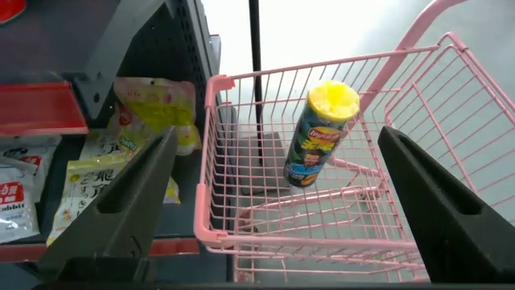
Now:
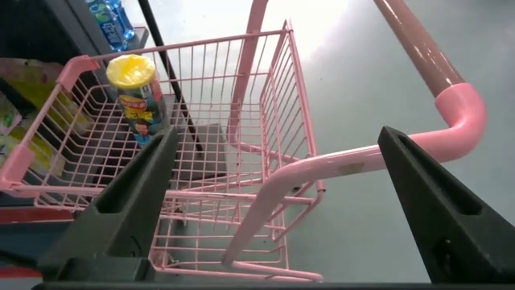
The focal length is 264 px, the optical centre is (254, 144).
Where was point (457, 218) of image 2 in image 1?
on the gripper
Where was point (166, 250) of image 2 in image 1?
[254, 273]
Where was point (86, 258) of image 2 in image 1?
on the gripper
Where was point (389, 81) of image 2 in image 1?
[442, 87]
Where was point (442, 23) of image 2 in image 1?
[486, 26]
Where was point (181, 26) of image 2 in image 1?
[218, 30]
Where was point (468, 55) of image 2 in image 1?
out of view
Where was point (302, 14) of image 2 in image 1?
[339, 18]
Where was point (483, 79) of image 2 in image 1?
out of view
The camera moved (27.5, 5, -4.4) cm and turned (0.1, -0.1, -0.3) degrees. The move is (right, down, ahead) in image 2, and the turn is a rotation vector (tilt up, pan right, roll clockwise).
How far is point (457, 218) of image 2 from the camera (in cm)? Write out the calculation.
Match in image 1: it moves with the camera, so can't triangulate
Estimated depth ≈ 7.6 cm
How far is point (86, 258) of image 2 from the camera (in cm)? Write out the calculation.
Match in image 1: it moves with the camera, so can't triangulate
Estimated depth ≈ 6.5 cm
